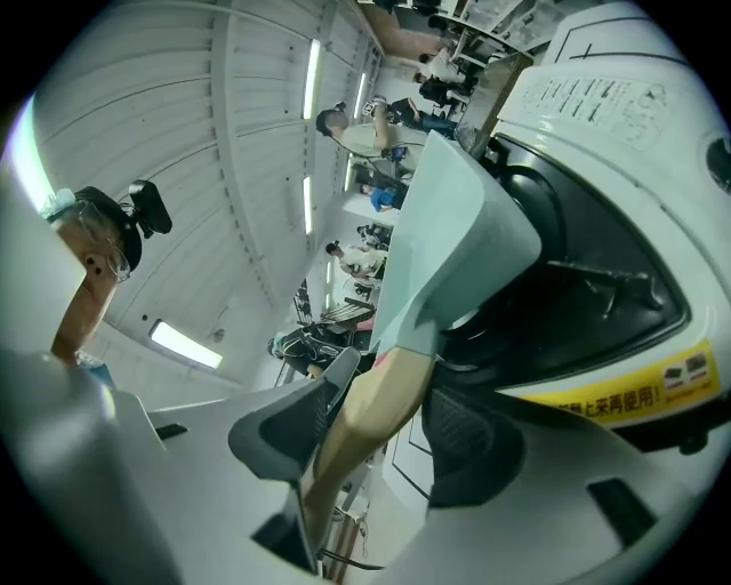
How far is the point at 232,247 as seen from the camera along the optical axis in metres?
2.205

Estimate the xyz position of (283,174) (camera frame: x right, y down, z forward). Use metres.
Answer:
(-1.629, -2.273, 2.720)

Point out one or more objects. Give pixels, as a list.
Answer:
- pan (446, 230)
- handle (366, 422)

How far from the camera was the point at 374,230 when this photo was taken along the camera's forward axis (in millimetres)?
5379

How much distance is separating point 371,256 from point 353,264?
33.7 centimetres

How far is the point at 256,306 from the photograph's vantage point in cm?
335.7

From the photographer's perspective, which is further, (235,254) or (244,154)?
(235,254)

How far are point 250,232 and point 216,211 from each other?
626 mm

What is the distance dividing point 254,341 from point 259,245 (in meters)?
2.349

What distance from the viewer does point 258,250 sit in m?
2.604

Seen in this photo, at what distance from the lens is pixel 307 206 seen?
3.257 metres

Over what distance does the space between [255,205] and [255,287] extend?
1.616 m

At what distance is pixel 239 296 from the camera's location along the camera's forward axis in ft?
8.847

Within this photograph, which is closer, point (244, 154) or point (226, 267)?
point (244, 154)

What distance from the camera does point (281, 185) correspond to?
2809mm

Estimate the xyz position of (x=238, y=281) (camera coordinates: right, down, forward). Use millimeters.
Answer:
(-2278, -190, 2576)

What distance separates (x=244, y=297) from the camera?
2.884m

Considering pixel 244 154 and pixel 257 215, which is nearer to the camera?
pixel 244 154
